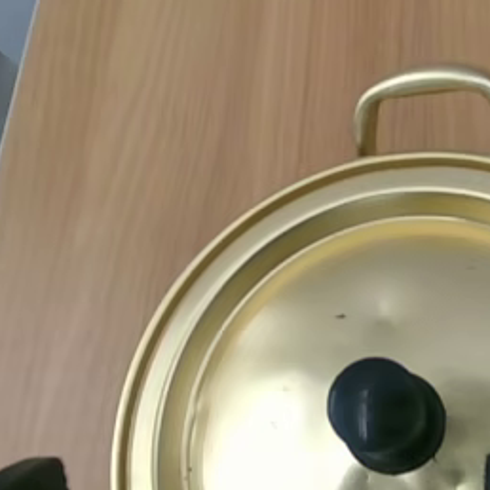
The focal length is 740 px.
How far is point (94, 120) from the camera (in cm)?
37.7
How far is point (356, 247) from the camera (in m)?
0.226
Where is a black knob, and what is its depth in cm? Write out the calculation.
Location: (388, 414)
Edge pixels: (342, 371), (429, 459)
Apparent size = sqrt((429 - 342)^2 + (459 - 371)^2) = 124 px
Real size: about 3.1 cm
Depth = focal length * real size / apparent size = 740 * 3.1 / 124 = 18.5 cm
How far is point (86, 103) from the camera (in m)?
0.383
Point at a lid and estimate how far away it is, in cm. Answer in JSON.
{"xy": [409, 318], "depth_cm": 21.1}
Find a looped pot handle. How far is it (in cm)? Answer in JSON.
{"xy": [430, 80], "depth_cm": 21.9}
